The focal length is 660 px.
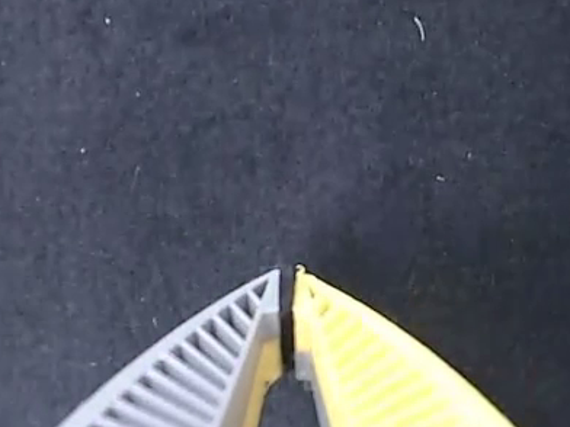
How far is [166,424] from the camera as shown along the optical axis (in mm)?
89

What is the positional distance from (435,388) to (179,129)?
3.00 inches

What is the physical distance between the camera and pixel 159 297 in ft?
0.456

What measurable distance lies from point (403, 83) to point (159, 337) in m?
0.072

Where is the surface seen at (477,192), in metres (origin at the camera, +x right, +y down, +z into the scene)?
(0.039, -0.004, 0.130)

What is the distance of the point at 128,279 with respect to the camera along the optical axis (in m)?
0.140

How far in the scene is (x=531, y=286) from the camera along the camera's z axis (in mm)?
128

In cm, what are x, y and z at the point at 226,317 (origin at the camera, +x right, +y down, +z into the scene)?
(-1.0, 1.7, 11.2)

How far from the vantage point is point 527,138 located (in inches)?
5.10

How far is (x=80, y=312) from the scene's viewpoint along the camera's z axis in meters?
0.141

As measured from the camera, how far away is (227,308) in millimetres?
113

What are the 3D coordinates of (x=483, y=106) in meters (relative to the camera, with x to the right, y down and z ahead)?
(0.040, -0.022, 0.131)

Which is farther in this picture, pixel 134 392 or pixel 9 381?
pixel 9 381

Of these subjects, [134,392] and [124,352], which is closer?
[134,392]

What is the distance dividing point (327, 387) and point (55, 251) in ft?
0.236

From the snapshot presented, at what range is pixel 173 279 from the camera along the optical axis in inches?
5.46

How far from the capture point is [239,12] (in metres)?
0.140

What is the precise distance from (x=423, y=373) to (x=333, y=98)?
6.2 centimetres

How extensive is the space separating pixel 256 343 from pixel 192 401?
0.017 m

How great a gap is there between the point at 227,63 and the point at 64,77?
0.036m
